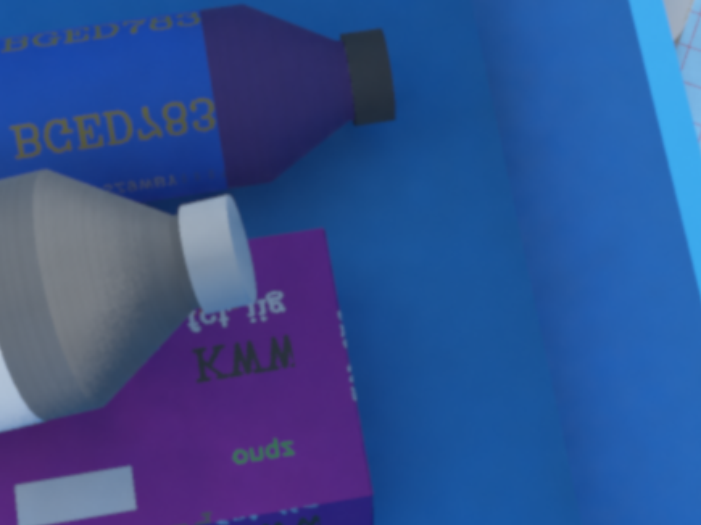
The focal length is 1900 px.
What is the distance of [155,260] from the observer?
50.2 centimetres

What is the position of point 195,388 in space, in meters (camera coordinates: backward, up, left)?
(-0.559, -0.037, 0.045)

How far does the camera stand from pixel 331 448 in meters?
0.550

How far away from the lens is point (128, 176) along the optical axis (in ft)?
1.922

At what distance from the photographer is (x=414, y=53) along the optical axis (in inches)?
25.36

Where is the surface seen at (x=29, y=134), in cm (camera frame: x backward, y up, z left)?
(-57.5, 3.8, 9.6)

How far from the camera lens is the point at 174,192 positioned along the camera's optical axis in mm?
598

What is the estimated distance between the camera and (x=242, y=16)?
0.590m

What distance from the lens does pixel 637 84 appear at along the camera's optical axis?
0.413m

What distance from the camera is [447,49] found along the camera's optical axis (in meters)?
0.645

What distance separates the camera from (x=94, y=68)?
579mm
